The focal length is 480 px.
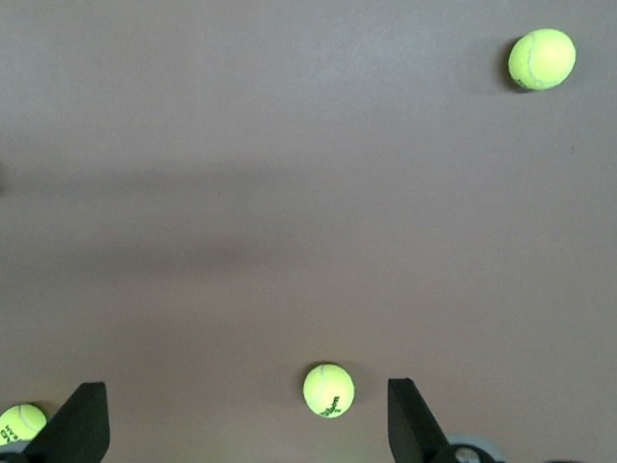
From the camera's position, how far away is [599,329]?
67.7cm

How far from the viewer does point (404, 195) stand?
2.034 ft

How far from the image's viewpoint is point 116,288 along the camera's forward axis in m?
0.646

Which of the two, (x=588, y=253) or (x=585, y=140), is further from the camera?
(x=588, y=253)

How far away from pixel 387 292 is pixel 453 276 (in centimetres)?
9.1

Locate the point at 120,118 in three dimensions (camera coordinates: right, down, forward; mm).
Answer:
(-239, -143, 585)

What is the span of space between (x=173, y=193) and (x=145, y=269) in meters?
0.113

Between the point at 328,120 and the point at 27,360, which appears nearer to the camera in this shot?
the point at 328,120

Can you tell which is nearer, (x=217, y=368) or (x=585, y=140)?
(x=585, y=140)

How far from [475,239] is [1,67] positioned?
2.115ft

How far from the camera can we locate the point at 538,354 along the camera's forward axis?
0.685m

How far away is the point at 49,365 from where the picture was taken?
26.57 inches

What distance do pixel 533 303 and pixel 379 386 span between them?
239mm

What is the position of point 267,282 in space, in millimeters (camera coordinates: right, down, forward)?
(-56, 69, 648)

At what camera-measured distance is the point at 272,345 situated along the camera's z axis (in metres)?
0.673

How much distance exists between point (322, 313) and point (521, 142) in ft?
1.111

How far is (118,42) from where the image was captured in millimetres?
560

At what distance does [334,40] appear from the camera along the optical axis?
567 mm

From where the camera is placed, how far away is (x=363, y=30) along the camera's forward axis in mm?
565

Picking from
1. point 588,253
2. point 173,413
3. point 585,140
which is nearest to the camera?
point 585,140

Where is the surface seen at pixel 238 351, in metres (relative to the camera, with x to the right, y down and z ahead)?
(-0.100, 0.169, 0.675)

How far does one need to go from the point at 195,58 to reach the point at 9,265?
38.3cm

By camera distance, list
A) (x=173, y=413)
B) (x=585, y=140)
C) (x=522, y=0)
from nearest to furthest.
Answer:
1. (x=522, y=0)
2. (x=585, y=140)
3. (x=173, y=413)
